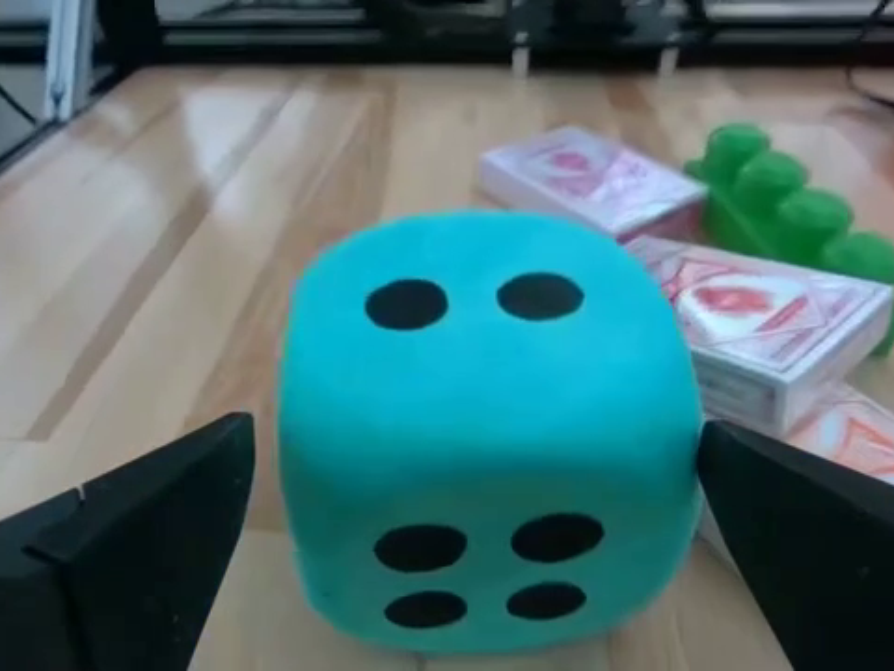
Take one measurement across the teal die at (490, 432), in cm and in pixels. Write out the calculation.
Actual span ≈ 7.6 cm
Opposite edges: (278, 432), (701, 432)
Apparent span = 701 − 278 = 423 px
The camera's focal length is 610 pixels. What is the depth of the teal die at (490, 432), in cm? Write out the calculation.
Depth = focal length × actual span / apparent span = 610 × 7.6 / 423 = 11.0 cm
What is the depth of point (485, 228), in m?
0.137
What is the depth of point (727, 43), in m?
0.447
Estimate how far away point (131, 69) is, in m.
0.486
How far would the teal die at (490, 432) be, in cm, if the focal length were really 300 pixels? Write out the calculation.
Depth = focal length × actual span / apparent span = 300 × 7.6 / 423 = 5.4 cm
